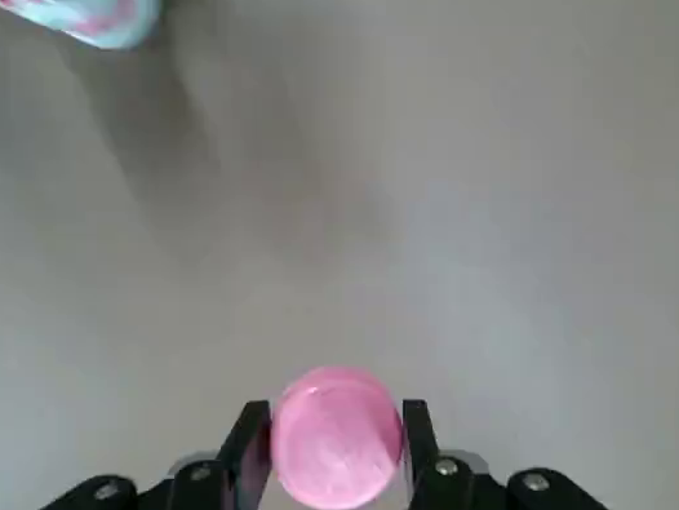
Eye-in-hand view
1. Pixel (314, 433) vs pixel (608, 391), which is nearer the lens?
Pixel (314, 433)
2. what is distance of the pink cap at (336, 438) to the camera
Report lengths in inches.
6 inches
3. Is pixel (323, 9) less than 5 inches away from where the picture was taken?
No
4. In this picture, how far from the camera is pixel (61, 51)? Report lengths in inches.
12 inches
